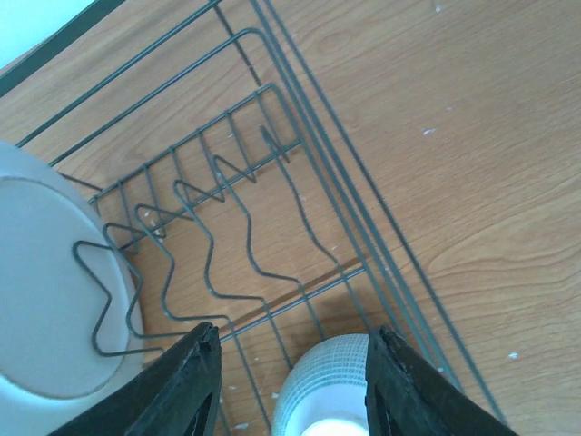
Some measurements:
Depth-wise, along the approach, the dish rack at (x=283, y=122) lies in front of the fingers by 0.22 meters.
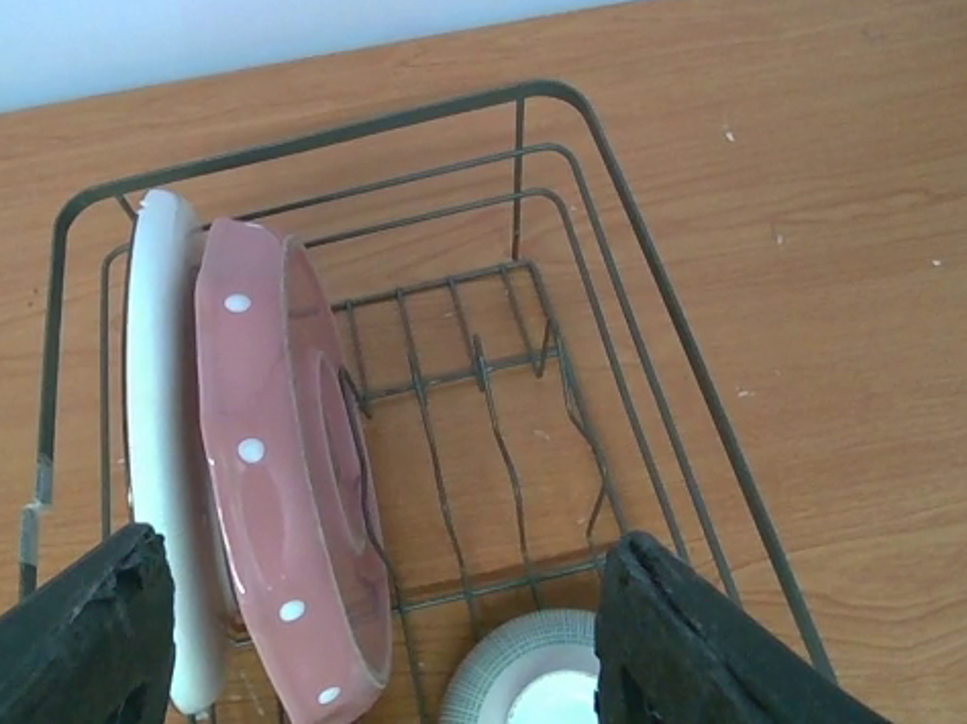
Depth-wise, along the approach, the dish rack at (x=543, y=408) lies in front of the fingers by 0.27 meters.
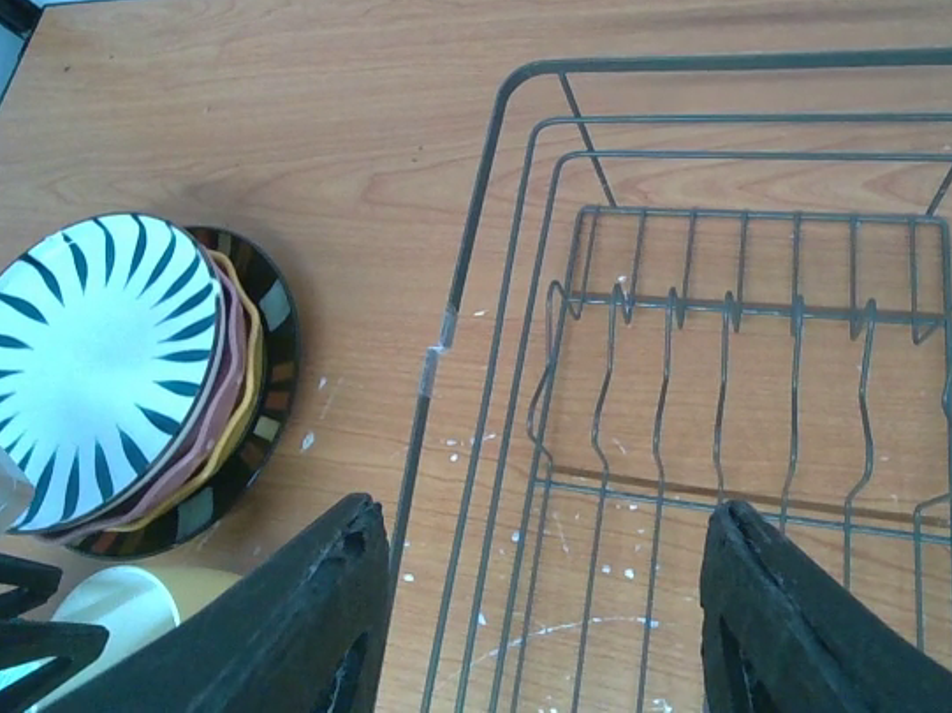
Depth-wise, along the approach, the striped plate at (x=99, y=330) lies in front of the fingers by 0.30 meters.
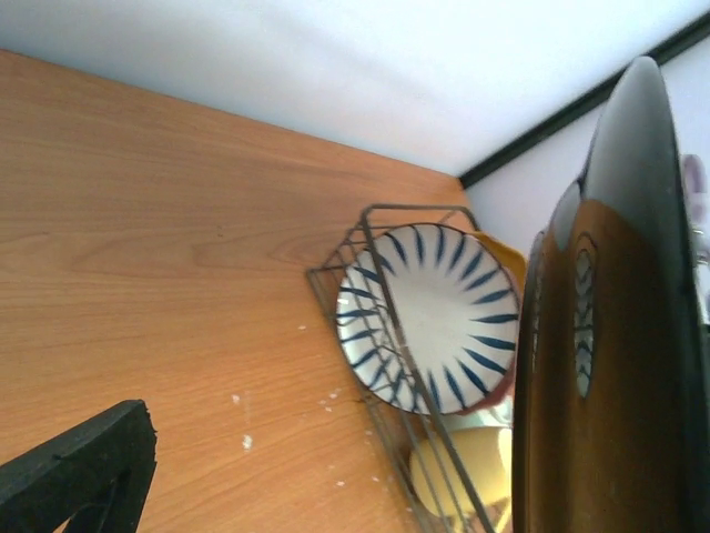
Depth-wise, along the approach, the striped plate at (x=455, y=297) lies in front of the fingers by 0.33 meters.
